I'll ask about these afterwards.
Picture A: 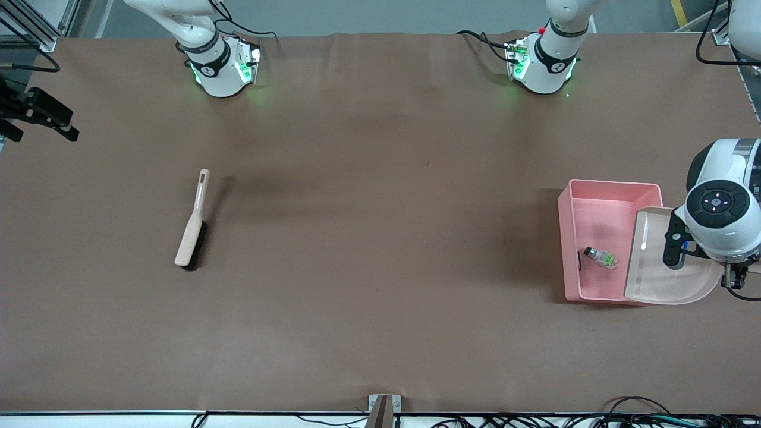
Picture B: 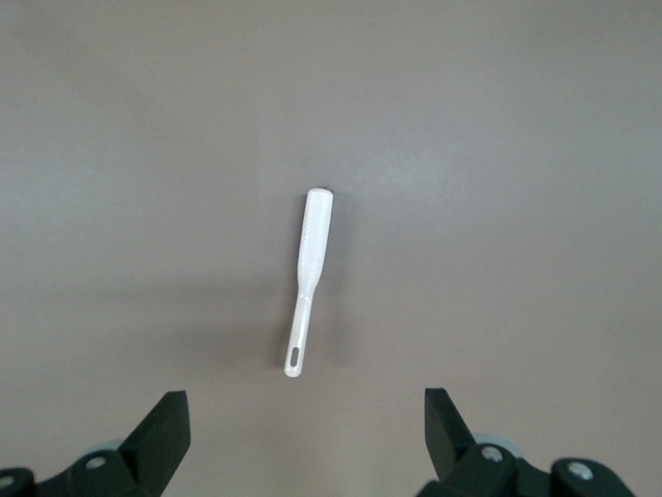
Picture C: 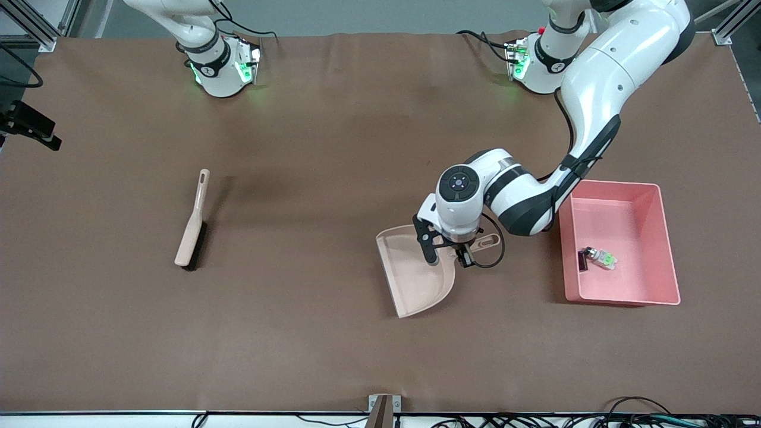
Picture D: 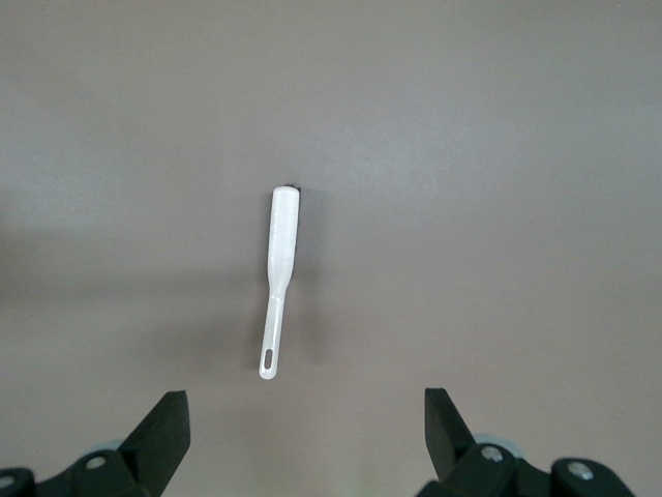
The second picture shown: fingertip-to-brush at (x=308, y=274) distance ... 0.44 meters
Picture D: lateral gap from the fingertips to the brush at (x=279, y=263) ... 0.06 meters left
